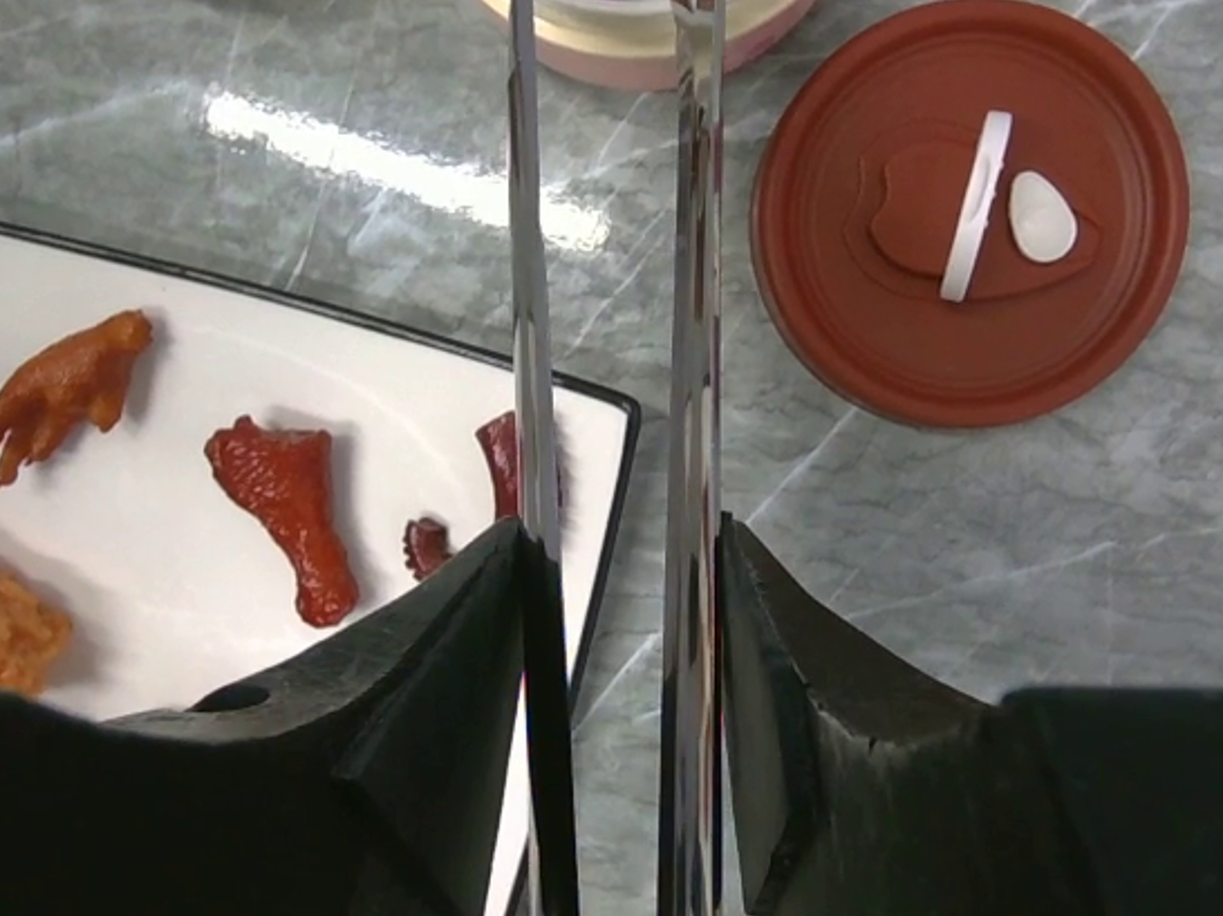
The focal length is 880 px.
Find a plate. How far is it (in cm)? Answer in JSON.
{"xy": [124, 529], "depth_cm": 26.2}
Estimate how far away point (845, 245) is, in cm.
23.9
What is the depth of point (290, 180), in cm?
26.0
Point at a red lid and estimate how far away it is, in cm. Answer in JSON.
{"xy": [865, 166], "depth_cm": 23.6}
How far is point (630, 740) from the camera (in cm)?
27.0
